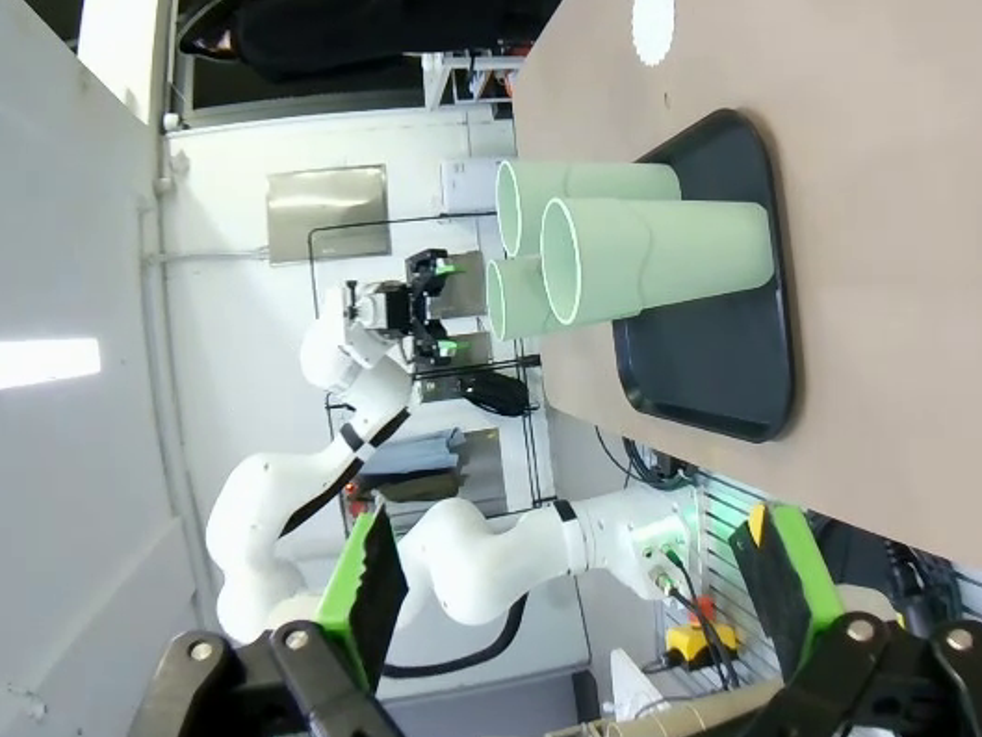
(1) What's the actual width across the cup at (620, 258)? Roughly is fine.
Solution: Roughly 7 cm
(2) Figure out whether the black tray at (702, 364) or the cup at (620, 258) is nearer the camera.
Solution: The cup
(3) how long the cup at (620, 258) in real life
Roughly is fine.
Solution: Roughly 17 cm
